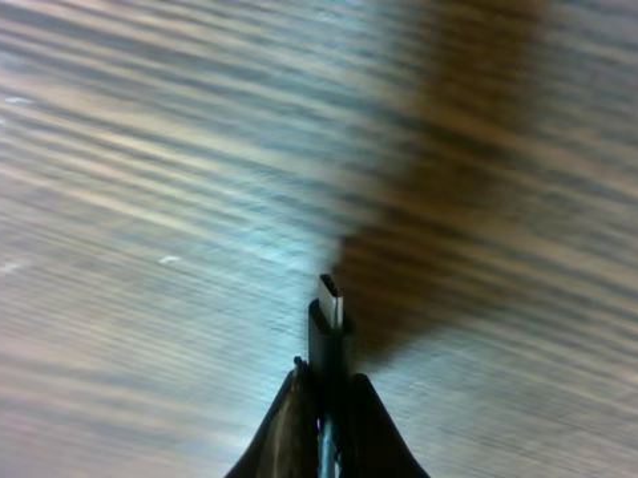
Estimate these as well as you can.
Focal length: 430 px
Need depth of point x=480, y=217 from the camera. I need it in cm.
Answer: 7.4 cm.
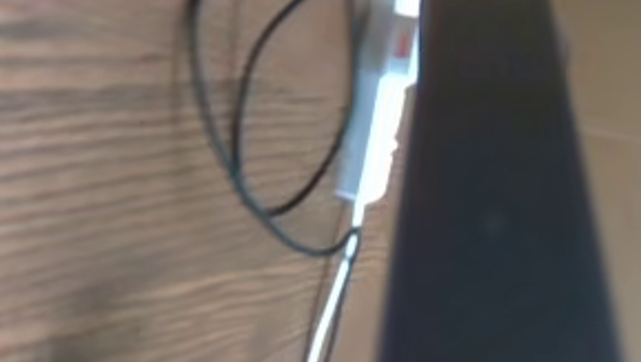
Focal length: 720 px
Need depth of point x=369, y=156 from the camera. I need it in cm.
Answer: 58.3 cm.
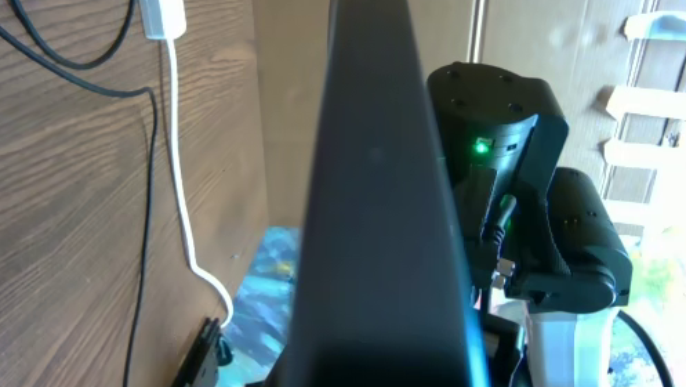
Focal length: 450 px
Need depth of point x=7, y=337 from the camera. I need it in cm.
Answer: 30.8 cm.
